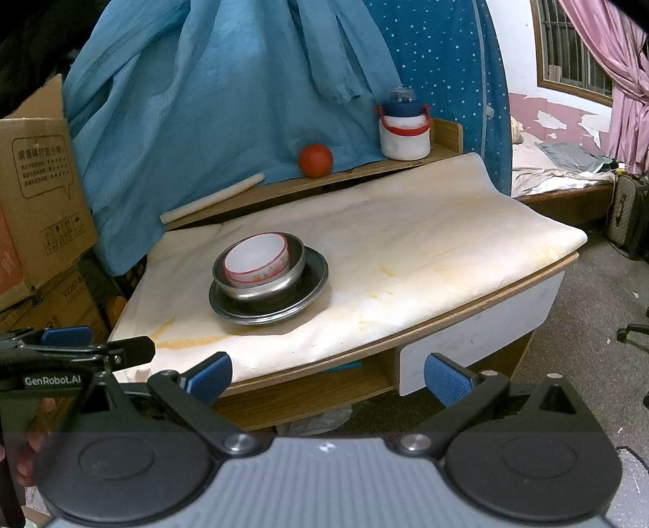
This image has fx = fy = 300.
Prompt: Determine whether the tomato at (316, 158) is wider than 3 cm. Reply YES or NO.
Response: YES.

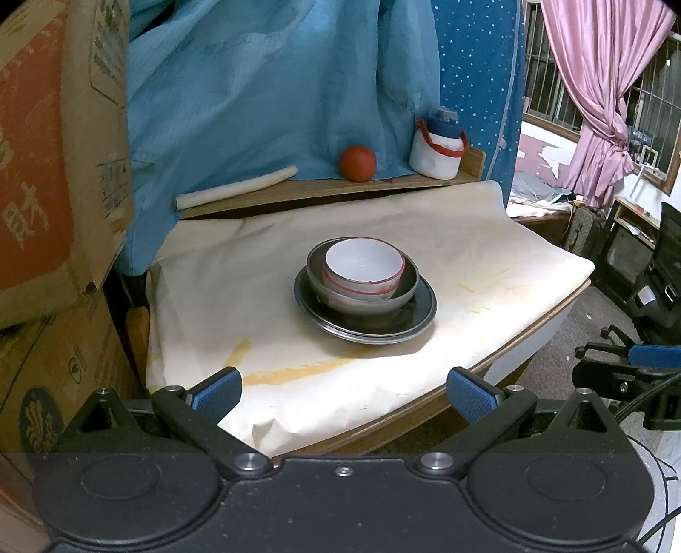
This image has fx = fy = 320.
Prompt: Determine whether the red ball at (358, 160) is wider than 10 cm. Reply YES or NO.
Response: NO.

